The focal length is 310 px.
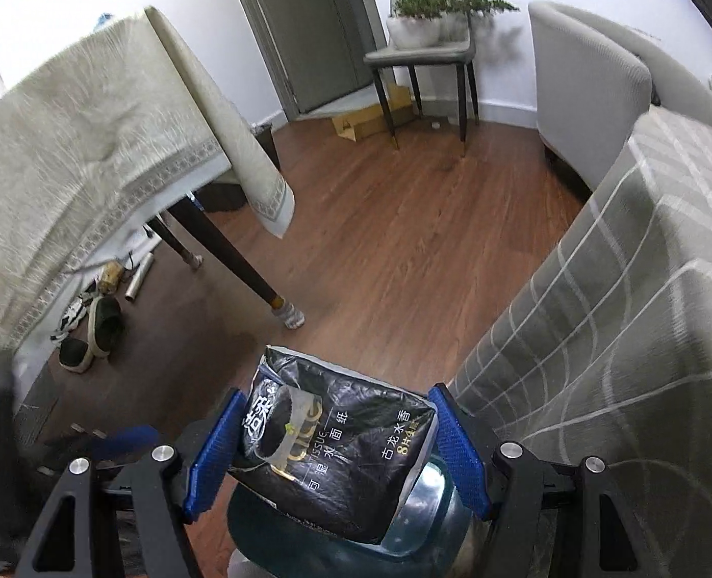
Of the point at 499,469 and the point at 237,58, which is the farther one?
the point at 237,58

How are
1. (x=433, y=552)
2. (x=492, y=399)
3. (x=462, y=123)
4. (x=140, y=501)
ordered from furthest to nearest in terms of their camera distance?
(x=462, y=123)
(x=433, y=552)
(x=492, y=399)
(x=140, y=501)

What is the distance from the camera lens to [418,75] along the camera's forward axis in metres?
1.33

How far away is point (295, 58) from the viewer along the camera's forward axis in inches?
69.18

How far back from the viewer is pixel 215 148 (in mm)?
352

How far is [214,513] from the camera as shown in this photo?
0.47m

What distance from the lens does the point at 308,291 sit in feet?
2.68

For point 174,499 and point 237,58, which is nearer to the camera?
point 174,499

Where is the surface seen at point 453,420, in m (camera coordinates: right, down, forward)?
(0.032, 0.042, 0.092)

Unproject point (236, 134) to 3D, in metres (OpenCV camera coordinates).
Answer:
(-0.162, -0.219, 0.377)

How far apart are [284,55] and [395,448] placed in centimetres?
238.0

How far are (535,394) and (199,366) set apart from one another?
2.520ft

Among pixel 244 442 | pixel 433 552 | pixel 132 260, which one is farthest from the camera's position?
pixel 132 260

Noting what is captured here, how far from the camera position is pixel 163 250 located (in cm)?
120.0

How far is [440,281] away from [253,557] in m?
0.67

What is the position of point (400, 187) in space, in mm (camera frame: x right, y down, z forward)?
(157, -357, 1054)

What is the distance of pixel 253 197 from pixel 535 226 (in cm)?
76.4

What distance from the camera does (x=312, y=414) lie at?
10.2cm

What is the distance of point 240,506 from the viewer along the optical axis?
0.825 feet

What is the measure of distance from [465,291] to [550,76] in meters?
0.79

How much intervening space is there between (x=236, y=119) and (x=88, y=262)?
0.28 m

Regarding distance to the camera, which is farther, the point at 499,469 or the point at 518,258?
the point at 518,258

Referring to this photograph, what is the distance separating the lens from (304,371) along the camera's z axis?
11.1 cm
